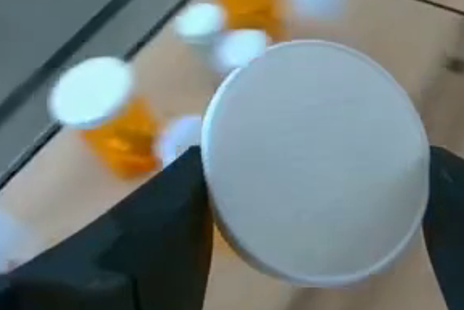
To fit around the white cap at pixel x=92, y=91, the fingers should spread 4.7 centimetres.
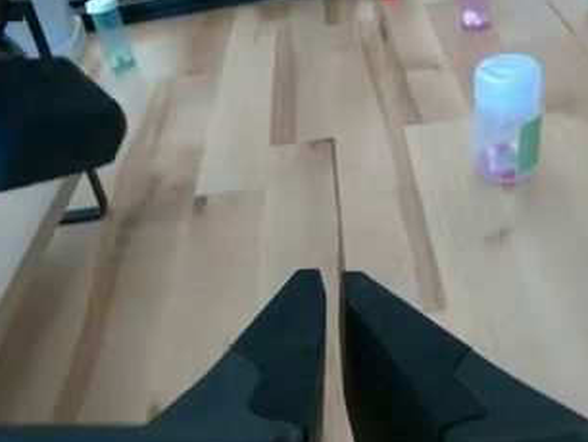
To fit around the small bottle at pixel x=510, y=73, the fingers should spread 3.2 centimetres.
